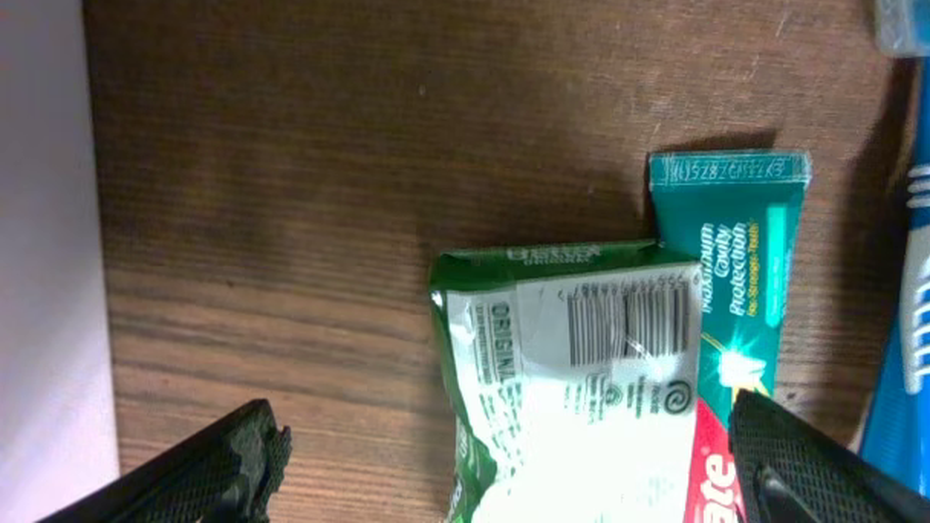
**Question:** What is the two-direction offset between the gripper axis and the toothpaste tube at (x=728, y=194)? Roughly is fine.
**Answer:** It's 0.06 m right and 0.03 m up in the gripper's frame.

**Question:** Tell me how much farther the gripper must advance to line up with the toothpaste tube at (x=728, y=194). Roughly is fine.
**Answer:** Close to 0.04 m.

